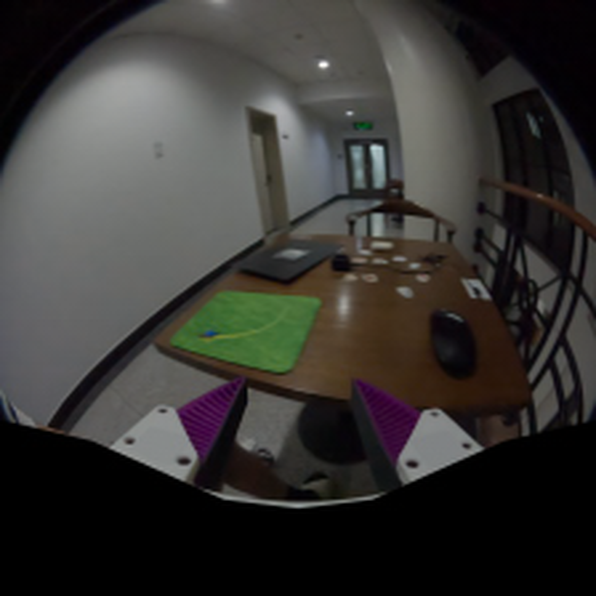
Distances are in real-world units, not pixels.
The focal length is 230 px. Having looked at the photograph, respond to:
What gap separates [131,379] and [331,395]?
1.626 metres

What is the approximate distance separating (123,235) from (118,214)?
176 mm

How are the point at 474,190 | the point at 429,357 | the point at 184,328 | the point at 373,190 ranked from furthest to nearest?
the point at 373,190
the point at 474,190
the point at 184,328
the point at 429,357

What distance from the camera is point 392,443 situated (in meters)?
0.075

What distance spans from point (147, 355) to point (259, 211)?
92.53 inches

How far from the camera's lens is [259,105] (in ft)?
7.879

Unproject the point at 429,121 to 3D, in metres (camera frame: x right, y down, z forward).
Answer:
(0.902, -1.210, 1.027)

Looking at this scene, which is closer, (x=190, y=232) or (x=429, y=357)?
(x=429, y=357)

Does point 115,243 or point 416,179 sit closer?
point 115,243

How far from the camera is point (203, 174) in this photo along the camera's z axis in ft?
6.425

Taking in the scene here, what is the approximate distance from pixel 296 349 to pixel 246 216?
2.756 meters

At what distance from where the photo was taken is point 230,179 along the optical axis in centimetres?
234.6

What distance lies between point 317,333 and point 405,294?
227 mm

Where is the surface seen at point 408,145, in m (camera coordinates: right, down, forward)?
(0.843, -1.167, 1.345)

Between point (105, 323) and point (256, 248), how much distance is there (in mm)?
2236

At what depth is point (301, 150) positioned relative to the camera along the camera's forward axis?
400.3cm

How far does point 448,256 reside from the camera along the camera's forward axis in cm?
63.1

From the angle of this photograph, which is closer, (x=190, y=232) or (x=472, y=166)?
(x=472, y=166)

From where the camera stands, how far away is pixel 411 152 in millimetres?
1353

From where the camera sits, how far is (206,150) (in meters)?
1.873

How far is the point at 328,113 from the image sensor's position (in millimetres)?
4345

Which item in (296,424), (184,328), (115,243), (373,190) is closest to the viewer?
(184,328)

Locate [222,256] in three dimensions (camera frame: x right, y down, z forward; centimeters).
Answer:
(-86.0, -45.7, 250.9)
